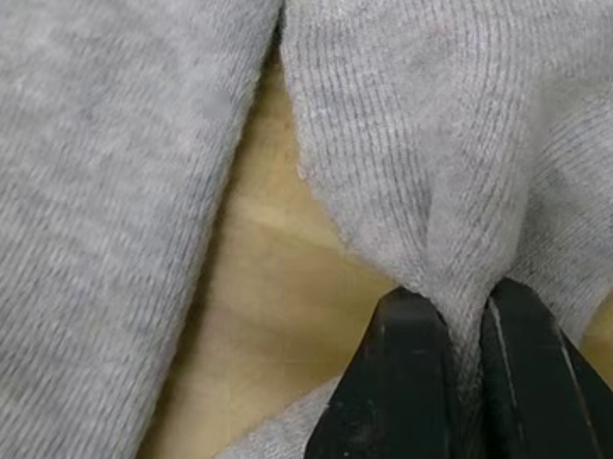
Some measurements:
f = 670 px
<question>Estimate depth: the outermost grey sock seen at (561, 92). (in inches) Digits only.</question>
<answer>3.7</answer>
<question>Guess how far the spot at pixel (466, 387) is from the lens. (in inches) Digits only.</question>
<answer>3.1</answer>
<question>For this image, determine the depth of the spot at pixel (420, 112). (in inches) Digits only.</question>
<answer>3.6</answer>
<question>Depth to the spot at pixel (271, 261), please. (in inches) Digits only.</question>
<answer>4.2</answer>
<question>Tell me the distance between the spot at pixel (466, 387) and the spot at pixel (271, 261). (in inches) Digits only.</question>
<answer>1.6</answer>
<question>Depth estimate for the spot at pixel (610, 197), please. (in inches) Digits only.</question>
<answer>3.7</answer>
